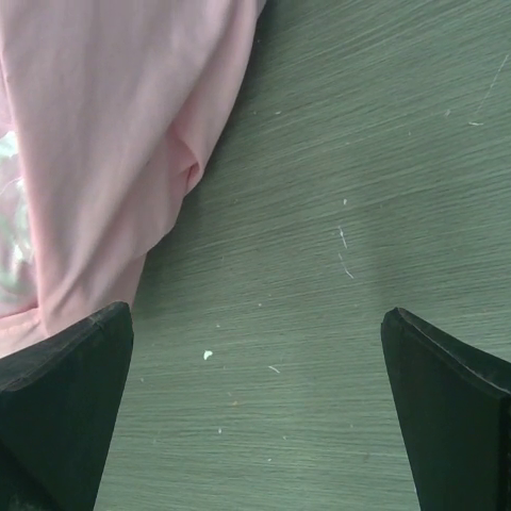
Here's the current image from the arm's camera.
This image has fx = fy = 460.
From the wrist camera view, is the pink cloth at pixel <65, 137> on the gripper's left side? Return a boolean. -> True
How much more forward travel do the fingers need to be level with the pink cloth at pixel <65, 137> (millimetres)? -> About 140 millimetres, forward only.
